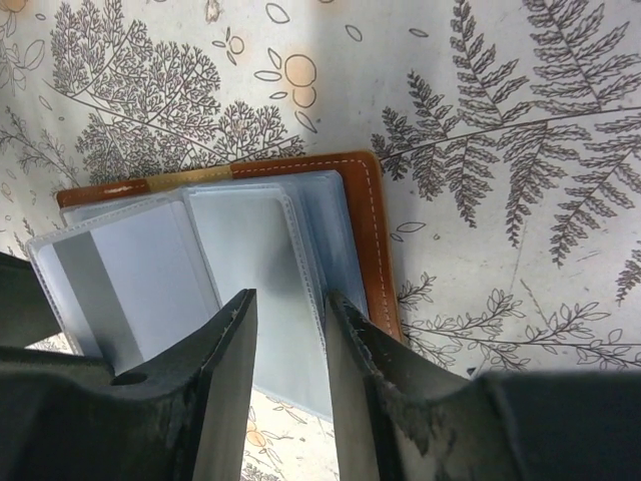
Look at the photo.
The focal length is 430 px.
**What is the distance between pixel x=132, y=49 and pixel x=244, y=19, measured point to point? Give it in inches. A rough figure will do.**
2 inches.

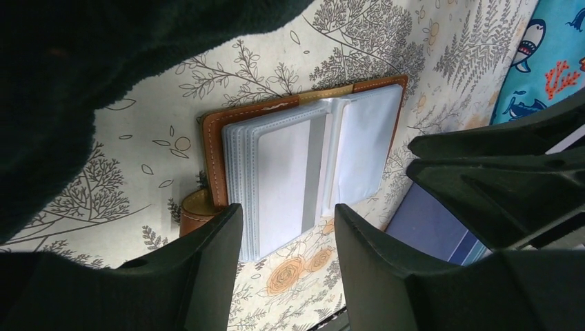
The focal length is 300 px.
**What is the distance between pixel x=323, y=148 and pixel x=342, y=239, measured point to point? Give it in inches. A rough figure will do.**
3 inches.

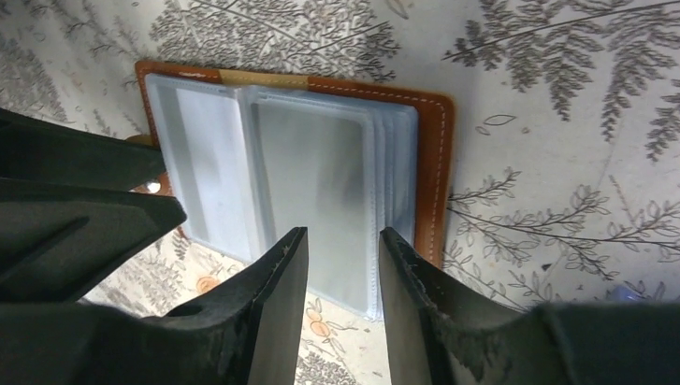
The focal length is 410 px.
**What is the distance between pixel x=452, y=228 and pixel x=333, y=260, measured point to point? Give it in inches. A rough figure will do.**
2 inches.

